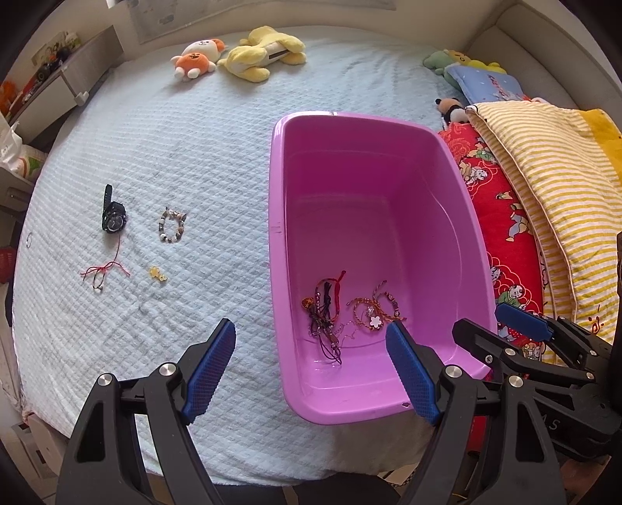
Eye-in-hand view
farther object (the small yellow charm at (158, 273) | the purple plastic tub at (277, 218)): The small yellow charm
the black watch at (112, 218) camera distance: 0.356 m
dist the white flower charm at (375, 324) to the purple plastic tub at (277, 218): 0.258 m
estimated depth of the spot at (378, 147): 0.326 m
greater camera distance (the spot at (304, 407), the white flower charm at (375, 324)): The white flower charm at (375, 324)
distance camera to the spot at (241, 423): 0.321 m
